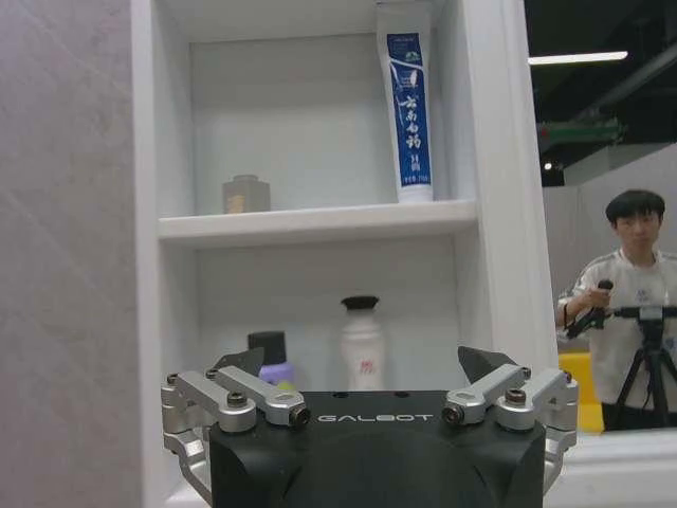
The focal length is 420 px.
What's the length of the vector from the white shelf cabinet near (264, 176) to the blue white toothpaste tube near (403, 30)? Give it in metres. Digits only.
0.20
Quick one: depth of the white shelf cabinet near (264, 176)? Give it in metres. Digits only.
0.43
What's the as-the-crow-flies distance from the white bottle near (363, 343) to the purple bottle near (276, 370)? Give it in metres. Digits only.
0.08
